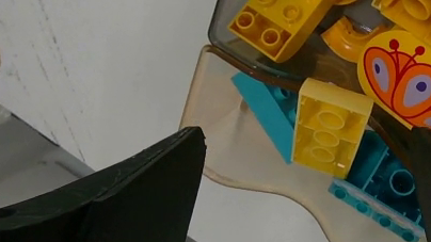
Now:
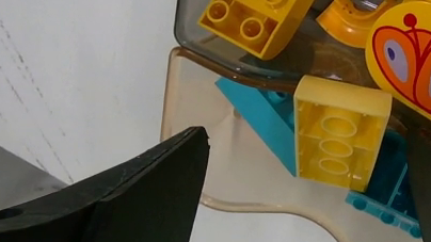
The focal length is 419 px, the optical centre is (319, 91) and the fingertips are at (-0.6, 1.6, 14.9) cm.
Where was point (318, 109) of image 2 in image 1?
[316, 104]
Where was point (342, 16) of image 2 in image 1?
[342, 35]
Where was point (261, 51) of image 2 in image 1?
[276, 55]
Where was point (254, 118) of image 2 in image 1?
[259, 110]
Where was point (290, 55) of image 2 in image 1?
[297, 62]
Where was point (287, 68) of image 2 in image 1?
[293, 72]
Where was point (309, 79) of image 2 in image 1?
[312, 80]
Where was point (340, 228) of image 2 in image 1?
[321, 211]
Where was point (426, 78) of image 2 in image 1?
[402, 90]
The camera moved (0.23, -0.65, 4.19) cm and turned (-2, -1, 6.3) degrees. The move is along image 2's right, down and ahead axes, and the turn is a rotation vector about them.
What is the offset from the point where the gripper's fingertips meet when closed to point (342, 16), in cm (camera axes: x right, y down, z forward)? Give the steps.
Match in image 1: (342, 35)
Lens distortion: small
Corrected for the turn = (342, 35) rotated by (2, 1, -6.3) degrees = (342, 17)
Parallax in y = 17 - 16 = 1 px, too small to triangulate
Depth by eye ≈ 19.3 cm
Right of the camera = (x - centre x) × depth / focal length = (342 - 319) × 19.3 / 419 = 1.1 cm
Down from the camera = (y - centre y) × depth / focal length = (16 - 91) × 19.3 / 419 = -3.5 cm
From the fingertips = (right, down, depth) - fingertips = (1.1, -3.5, 19.3) - (-0.6, 1.6, 14.9) = (1.7, -5.1, 4.4) cm
Between the fingers? no
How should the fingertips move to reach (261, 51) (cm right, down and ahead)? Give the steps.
Match in image 1: (276, 55)
Lens distortion: small, but the parallax is too slight for a reliable depth
Depth by eye ≈ 16.1 cm
Right of the camera = (x - centre x) × depth / focal length = (261 - 319) × 16.1 / 419 = -2.2 cm
Down from the camera = (y - centre y) × depth / focal length = (51 - 91) × 16.1 / 419 = -1.5 cm
From the fingertips = (right, down, depth) - fingertips = (-2.2, -1.5, 16.1) - (-0.6, 1.6, 14.9) = (-1.6, -3.1, 1.2) cm
Between the fingers? no
